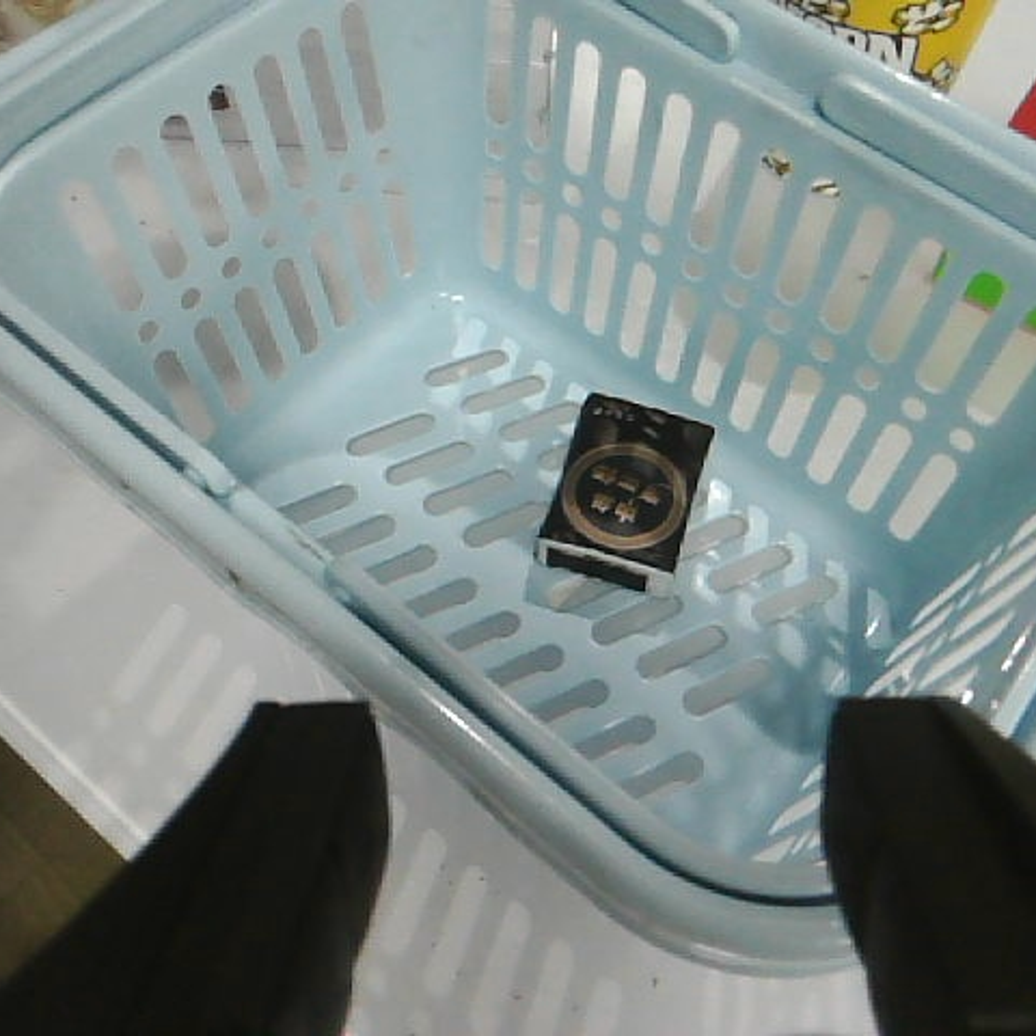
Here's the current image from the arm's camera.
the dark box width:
5.1 centimetres
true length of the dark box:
7.2 centimetres
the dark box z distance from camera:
41.7 centimetres
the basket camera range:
41.0 centimetres
